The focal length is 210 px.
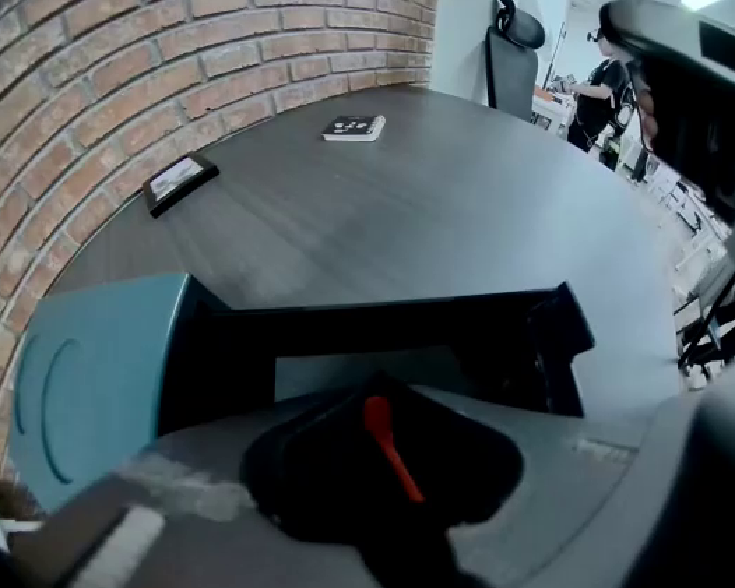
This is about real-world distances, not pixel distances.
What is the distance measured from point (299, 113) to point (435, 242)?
1.392 ft

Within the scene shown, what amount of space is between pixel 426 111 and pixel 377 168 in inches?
11.61

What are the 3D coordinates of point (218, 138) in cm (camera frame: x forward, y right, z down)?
(29.4, -28.9, -29.5)

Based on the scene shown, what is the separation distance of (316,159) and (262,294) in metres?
0.20

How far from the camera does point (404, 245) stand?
0.17 meters

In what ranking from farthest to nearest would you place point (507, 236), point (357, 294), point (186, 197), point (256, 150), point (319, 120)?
1. point (319, 120)
2. point (256, 150)
3. point (186, 197)
4. point (507, 236)
5. point (357, 294)

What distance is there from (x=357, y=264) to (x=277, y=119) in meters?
0.42

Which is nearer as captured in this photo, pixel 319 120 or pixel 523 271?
pixel 523 271

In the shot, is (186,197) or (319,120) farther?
(319,120)

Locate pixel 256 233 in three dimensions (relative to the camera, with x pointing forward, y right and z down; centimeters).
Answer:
(17.6, -10.3, -5.5)

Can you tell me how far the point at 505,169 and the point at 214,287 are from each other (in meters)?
0.37

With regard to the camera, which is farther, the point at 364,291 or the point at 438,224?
the point at 438,224

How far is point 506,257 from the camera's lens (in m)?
0.16

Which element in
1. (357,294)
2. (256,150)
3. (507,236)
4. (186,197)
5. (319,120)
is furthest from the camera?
(319,120)

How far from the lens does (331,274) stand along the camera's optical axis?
0.16 m

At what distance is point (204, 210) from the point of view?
0.647 feet

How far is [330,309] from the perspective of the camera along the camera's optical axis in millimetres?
101

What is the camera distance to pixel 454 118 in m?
0.33

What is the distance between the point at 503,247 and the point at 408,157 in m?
0.17

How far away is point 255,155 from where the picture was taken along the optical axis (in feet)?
0.83

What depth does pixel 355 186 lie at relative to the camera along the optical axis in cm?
20.7

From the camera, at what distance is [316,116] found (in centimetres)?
32.6

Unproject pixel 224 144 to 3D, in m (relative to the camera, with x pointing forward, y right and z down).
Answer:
(0.289, -0.266, -0.272)
